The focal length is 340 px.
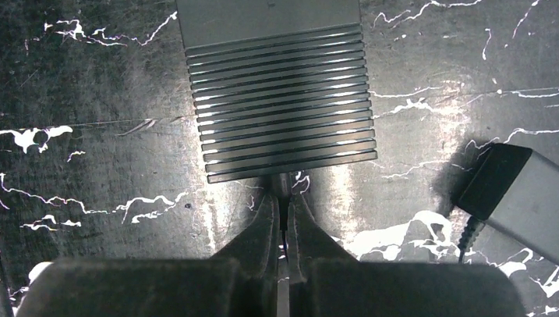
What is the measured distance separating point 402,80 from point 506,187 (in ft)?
0.200

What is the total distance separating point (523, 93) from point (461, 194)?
0.175 ft

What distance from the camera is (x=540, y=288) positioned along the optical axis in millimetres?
164

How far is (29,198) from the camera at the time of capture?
159 millimetres

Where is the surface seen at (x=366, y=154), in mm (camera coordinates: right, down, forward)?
(29, -1, 113)

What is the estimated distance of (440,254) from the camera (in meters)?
0.162

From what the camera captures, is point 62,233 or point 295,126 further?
point 62,233

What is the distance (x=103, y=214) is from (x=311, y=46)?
0.400 feet

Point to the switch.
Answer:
[277, 83]

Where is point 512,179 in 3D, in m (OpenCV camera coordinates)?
(0.092, 0.008, 0.130)

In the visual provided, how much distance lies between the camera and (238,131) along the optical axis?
4.53 inches

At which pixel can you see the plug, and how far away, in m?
[284, 182], 0.147 m

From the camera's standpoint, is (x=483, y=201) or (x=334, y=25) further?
(x=483, y=201)

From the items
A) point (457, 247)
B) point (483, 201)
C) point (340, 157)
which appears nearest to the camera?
point (340, 157)

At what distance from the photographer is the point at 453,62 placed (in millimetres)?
147

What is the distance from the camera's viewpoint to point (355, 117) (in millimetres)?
112

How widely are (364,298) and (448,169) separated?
14.3cm

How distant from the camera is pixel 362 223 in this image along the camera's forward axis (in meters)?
0.159

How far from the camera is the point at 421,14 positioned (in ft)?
0.472
